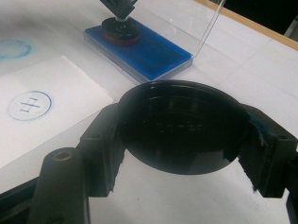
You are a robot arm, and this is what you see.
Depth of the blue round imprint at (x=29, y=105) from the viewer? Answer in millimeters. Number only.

214

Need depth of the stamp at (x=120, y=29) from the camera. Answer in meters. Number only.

0.276

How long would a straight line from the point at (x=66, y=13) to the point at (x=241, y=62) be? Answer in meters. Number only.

0.299

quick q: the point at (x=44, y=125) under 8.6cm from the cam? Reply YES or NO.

NO

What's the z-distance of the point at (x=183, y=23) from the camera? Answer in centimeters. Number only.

38.7

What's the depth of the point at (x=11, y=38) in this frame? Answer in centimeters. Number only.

28.5

